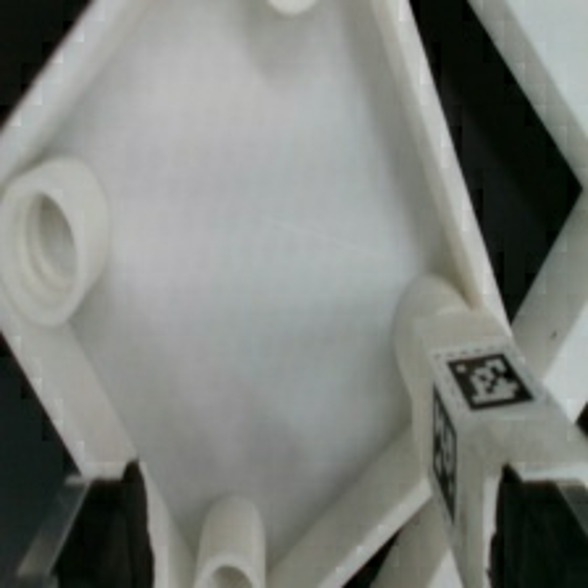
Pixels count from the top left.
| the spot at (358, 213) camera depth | 18.4 cm |
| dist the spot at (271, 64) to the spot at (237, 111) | 1.8 cm |
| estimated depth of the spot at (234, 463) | 20.3 cm |
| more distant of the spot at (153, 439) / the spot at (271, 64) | the spot at (153, 439) |
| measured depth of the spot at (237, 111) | 17.3 cm |
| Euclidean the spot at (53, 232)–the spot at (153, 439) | 6.8 cm |
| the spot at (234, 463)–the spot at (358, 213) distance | 9.1 cm |
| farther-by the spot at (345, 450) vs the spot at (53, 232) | 2.9 cm |
